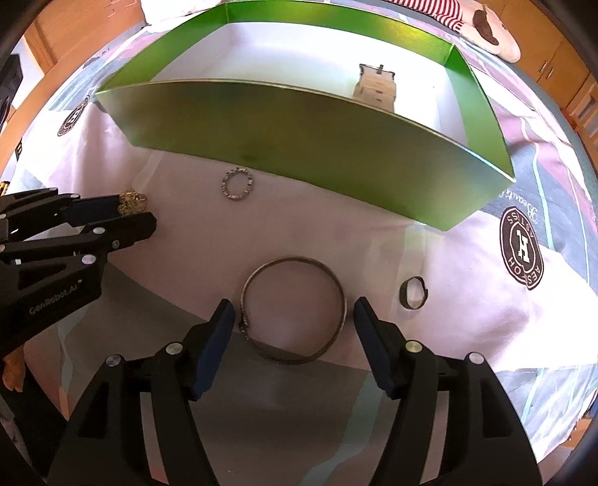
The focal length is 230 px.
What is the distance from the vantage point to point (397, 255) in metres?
0.134

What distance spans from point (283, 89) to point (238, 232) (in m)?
0.086

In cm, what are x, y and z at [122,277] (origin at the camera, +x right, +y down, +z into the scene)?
(-12.1, 2.3, 12.6)

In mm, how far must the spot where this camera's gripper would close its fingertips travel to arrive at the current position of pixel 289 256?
30

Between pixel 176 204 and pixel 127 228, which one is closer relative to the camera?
pixel 127 228

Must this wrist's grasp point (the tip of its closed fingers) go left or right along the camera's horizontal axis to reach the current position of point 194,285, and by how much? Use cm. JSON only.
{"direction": "left", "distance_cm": 6.1}

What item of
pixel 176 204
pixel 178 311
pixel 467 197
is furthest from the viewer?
pixel 176 204

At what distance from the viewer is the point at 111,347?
0.110m

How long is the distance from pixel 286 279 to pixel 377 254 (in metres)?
0.057

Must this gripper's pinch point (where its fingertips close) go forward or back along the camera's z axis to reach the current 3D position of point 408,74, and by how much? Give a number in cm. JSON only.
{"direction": "forward", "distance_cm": 6.4}

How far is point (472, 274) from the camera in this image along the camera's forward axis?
13.0cm

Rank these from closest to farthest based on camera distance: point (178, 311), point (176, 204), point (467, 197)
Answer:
point (467, 197)
point (178, 311)
point (176, 204)

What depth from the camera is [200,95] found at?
93mm

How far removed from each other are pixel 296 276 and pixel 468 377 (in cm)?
10.1

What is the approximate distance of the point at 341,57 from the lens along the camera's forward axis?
20.3 centimetres

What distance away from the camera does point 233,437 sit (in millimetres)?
98

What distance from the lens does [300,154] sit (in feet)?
0.398

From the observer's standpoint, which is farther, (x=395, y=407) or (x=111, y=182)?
(x=111, y=182)

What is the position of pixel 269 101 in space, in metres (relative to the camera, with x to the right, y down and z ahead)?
(-0.012, -0.064, 0.089)

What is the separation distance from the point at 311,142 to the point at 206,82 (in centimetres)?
6.2

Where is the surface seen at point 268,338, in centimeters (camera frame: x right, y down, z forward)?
(-1.5, 5.2, 11.9)

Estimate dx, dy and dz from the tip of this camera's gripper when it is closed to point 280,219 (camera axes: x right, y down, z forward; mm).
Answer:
(-10, -51, 11)

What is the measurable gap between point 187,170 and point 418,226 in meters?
0.168

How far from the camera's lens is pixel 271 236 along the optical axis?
136 millimetres

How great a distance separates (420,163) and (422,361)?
86mm

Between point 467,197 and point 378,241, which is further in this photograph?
point 378,241

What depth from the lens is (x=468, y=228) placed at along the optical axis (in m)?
0.141
